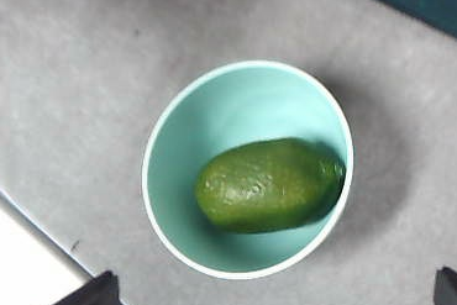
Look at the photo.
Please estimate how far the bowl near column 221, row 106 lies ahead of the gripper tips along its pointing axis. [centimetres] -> 22.1
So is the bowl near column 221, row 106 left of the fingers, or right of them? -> left
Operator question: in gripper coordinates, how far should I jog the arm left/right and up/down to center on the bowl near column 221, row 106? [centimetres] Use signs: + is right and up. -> -3.4, -2.3
